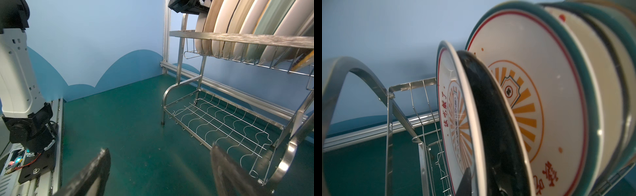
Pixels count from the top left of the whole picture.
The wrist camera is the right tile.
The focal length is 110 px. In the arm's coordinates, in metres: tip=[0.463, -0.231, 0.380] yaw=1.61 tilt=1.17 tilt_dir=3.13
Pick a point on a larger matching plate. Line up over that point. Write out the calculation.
Larger matching plate: at (542, 68)
Where the gripper would land: (477, 167)
Error right in the image ≈ 0.038 m
Error up in the image ≈ 0.046 m
Image right, in the arm's axes = (cos(yaw), sin(yaw)) = (cos(1.61), sin(1.61)) = (-0.039, 0.999)
Image up, in the arm's axes = (-sin(yaw), cos(yaw)) = (-0.999, -0.039)
Move = error right × image right + error up × image up = 0.038 × (-0.039, 0.999) + 0.046 × (-0.999, -0.039) = (-0.047, 0.036) m
Target = tip + move = (0.463, -0.231) + (-0.047, 0.036) = (0.416, -0.195) m
Length of the move = √((-0.047)² + 0.036²) = 0.059 m
Lined up before the move (within 0.02 m)? 0.059 ≥ 0.02, so no
